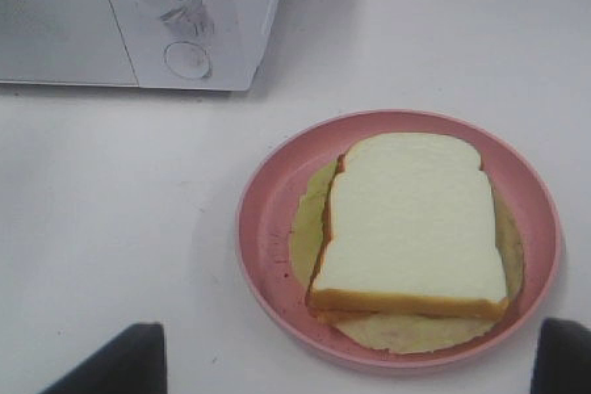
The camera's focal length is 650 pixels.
For the pink plate, the width is 20.6 cm.
